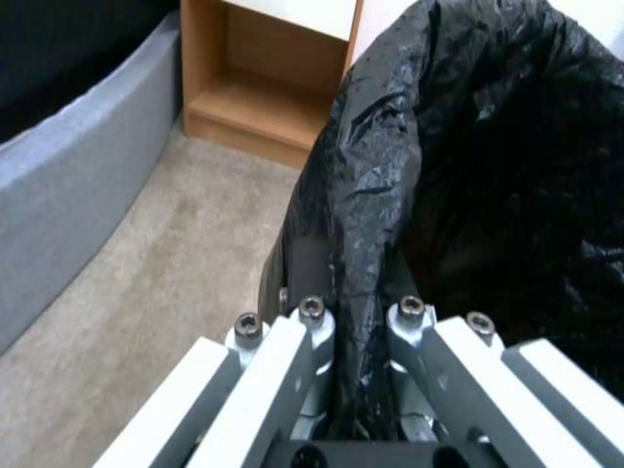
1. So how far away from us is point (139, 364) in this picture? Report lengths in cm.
46.4
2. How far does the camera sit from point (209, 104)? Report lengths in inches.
33.3
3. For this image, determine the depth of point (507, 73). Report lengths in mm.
168
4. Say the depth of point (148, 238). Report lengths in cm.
61.2
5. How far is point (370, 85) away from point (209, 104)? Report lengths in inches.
31.8
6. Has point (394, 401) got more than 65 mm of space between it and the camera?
Yes
